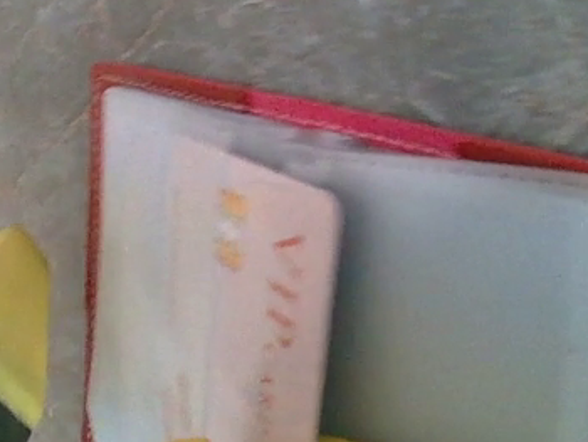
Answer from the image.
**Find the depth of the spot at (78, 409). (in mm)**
It's about 197 millimetres away.

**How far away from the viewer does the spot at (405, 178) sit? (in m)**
Roughly 0.080 metres.

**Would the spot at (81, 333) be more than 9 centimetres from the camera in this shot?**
Yes

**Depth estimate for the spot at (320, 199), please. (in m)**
About 0.083 metres from the camera.

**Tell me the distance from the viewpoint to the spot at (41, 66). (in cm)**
It's roughly 19.0 centimetres from the lens.

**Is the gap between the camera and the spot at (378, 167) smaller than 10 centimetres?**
Yes

